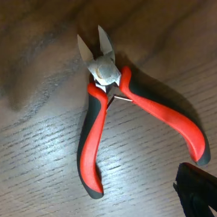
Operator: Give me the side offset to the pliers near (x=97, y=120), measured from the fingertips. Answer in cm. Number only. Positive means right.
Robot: +0.9
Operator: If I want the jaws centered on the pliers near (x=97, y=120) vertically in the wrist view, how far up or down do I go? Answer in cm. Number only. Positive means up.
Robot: +1.9
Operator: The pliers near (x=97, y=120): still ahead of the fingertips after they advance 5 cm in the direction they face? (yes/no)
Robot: no
